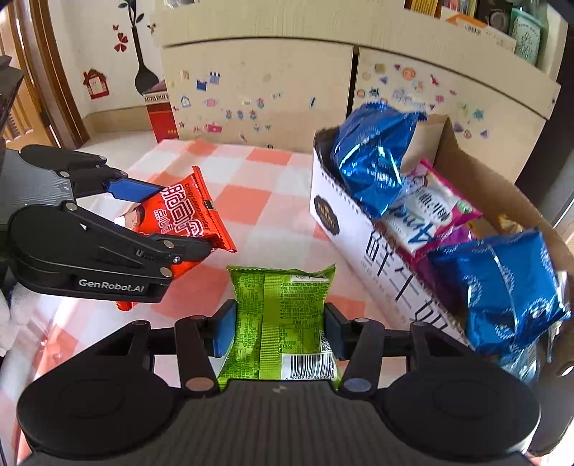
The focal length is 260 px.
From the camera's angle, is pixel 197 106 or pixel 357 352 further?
pixel 197 106

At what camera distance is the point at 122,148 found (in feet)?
3.050

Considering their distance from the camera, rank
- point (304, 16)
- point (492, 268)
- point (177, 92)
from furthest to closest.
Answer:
point (177, 92) > point (304, 16) > point (492, 268)

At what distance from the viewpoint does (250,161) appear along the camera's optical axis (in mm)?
333

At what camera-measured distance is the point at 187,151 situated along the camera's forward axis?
34.5 cm

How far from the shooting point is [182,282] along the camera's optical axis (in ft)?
0.701

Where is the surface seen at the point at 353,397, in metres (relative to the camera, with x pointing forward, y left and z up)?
(0.053, -0.017, -0.035)

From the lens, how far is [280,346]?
127mm

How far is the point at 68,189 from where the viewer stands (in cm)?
11.6

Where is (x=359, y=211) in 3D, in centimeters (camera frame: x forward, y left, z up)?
(17.5, -5.4, 2.2)

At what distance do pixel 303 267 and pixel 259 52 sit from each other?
0.830ft

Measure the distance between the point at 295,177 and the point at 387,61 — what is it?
17.7 cm

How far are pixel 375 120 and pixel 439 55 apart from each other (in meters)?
0.168

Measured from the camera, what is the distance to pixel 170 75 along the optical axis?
0.306m

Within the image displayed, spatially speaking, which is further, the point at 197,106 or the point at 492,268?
the point at 197,106

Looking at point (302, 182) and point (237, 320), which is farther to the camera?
point (302, 182)

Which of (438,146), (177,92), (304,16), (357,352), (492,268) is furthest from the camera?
(177,92)

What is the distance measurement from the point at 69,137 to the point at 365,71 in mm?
1409

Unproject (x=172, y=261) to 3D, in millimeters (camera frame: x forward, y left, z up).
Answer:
(144, 60, -9)

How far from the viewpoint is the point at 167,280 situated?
0.126 metres

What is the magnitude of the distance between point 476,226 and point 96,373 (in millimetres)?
326

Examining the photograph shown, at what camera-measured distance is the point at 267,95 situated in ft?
0.988

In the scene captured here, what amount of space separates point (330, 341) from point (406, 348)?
4.1 cm
